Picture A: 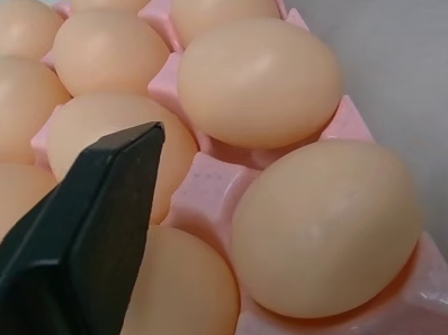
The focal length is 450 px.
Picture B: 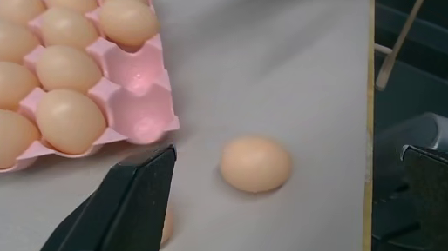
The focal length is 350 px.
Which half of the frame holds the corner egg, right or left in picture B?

left

